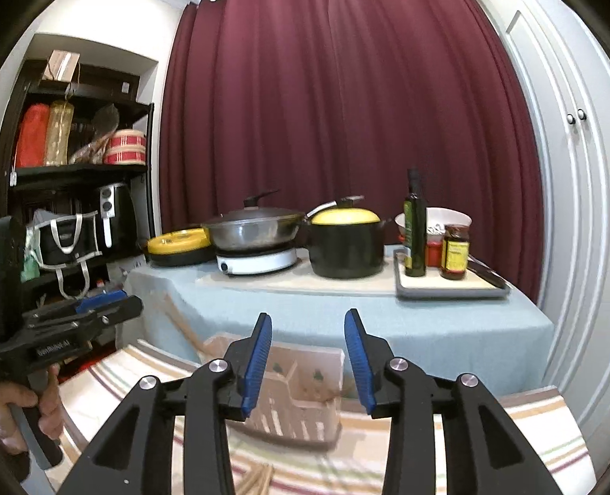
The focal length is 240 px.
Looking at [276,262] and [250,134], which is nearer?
[276,262]

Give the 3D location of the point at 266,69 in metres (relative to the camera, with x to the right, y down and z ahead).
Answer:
(-0.189, -0.873, 0.940)

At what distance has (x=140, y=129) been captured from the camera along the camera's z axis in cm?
97.4

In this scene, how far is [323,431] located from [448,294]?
0.378 meters

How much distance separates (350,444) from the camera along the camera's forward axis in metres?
0.253

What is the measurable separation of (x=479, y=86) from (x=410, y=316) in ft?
2.936

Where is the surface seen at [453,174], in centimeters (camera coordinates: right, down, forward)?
(56.1, -28.6, 76.8)

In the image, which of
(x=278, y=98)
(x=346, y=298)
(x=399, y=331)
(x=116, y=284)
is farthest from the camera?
(x=278, y=98)

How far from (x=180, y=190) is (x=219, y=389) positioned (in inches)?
50.50

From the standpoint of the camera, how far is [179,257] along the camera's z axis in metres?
0.724

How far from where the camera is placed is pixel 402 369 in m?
0.075

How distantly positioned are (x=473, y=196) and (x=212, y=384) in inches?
38.90

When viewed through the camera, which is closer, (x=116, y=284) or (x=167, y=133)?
(x=116, y=284)

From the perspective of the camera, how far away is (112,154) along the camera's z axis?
0.782 meters

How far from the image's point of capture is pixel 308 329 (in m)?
0.484

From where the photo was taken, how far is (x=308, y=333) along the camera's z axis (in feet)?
1.566

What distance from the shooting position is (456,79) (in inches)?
25.58

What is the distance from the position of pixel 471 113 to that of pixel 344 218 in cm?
72.2

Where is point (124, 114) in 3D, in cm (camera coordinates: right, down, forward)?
(-94.0, -70.9, 85.7)

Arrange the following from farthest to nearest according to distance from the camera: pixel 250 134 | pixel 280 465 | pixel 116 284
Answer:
1. pixel 250 134
2. pixel 116 284
3. pixel 280 465

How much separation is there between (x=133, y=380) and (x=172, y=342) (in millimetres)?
265

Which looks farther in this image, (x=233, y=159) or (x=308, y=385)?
(x=233, y=159)

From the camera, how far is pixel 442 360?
384 mm
